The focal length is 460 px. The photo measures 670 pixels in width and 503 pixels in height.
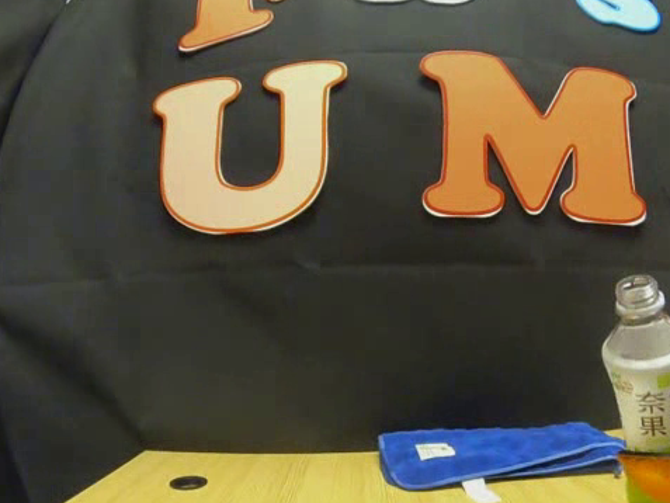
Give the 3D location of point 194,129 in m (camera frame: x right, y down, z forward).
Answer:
(-0.230, -0.234, 0.694)

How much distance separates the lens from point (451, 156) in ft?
2.106

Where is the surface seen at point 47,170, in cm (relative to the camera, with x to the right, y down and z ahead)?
(-49.9, -18.9, 66.1)

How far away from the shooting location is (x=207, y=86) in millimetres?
701

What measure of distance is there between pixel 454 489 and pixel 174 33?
0.966 m

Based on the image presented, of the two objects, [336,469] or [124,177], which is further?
[124,177]

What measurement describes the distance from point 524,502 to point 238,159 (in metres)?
0.674

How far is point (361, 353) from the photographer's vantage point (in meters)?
0.646

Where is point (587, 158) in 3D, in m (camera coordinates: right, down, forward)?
(0.373, -0.182, 0.601)

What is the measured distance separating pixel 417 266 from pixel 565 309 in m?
0.236

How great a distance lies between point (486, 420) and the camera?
2.016 feet

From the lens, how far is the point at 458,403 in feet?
2.043

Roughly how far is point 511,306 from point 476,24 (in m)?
0.554

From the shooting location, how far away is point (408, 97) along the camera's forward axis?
66.4 centimetres

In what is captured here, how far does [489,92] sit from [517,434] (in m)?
0.595

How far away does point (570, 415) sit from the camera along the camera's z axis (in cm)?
59.1

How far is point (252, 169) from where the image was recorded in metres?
0.686

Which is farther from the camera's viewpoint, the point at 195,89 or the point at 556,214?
the point at 195,89

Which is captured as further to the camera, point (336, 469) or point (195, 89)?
point (195, 89)

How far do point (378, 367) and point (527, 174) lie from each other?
1.303 ft

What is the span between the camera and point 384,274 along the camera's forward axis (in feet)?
2.128
